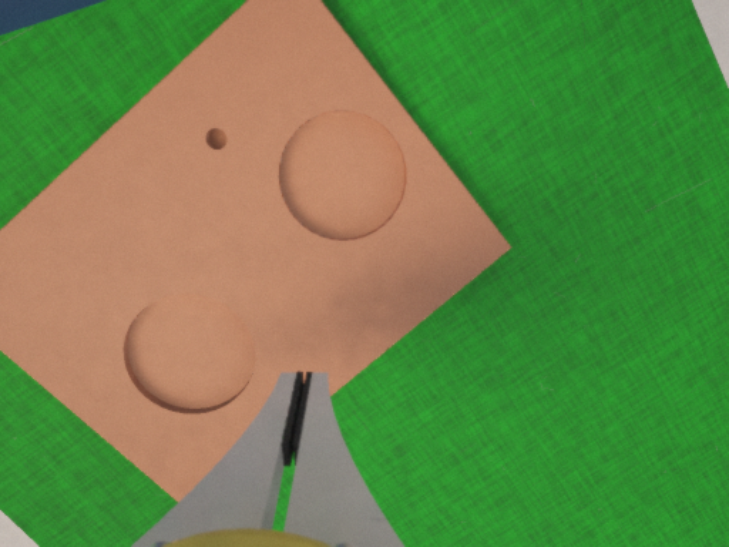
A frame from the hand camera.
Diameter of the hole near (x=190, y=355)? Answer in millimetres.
51 mm.
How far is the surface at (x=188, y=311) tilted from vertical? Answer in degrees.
90 deg.
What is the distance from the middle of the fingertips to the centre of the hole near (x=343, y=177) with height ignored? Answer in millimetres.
67 mm.
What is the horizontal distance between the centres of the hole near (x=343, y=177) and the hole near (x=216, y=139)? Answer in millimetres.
48 mm.
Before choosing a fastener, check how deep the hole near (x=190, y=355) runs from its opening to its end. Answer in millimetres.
4 mm.
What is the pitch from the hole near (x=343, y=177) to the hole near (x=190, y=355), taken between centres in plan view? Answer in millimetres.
92 mm.
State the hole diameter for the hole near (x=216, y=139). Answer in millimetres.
8 mm.
